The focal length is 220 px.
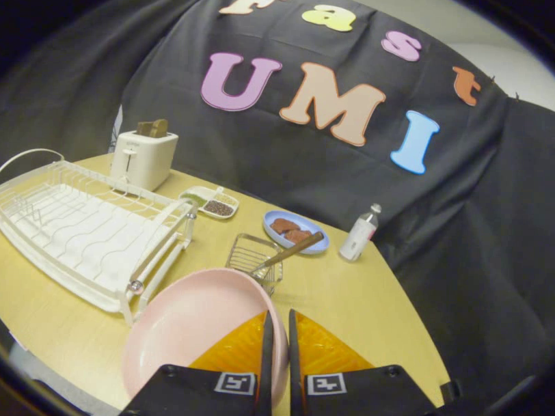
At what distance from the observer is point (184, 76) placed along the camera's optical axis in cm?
75.1

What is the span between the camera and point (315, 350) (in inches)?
3.30

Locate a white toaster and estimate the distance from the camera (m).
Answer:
(143,156), 0.460 m

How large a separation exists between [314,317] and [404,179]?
29.11 inches

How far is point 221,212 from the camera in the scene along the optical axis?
23.32 inches

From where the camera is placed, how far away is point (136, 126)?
0.834 m

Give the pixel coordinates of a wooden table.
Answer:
[50,328]

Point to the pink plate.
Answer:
(197, 325)

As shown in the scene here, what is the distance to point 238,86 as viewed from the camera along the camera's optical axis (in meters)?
0.779

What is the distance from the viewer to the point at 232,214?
0.606 metres

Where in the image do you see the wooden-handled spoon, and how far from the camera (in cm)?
[289,251], 30.2 cm

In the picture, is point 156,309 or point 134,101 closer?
point 156,309

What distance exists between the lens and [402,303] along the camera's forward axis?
460 millimetres

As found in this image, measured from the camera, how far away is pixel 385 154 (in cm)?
79.8

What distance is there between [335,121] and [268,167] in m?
0.337

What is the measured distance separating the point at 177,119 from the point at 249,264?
31.16 inches

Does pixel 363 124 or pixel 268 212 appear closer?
pixel 268 212

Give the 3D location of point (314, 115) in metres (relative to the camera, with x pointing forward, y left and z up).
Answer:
(0.791, -0.138, 0.416)

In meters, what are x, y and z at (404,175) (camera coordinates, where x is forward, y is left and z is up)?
(0.805, -0.513, 0.162)

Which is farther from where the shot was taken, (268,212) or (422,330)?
(268,212)

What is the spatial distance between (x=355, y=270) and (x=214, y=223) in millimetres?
406

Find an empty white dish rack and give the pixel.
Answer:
(84, 229)

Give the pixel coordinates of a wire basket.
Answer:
(253,255)
